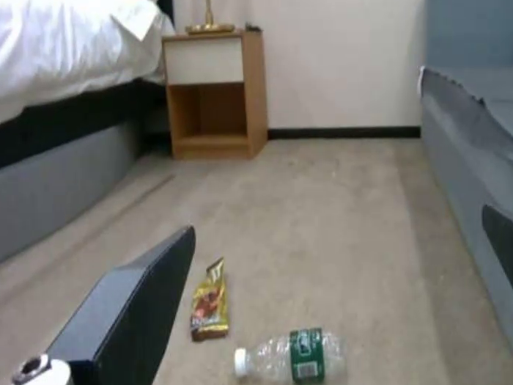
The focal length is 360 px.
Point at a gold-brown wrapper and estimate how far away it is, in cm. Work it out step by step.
Location: (209, 301)
Opposite edges: (192, 301), (227, 298)
Apparent span = √((227 − 192)² + (301 − 298)²) = 35 px
Physical span ≈ 7.4 cm
Distance = focal length × physical span / apparent span = 360 × 7.4 / 35 = 76.1 cm
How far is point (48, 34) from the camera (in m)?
1.052
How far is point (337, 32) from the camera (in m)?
1.824
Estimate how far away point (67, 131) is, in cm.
118.5
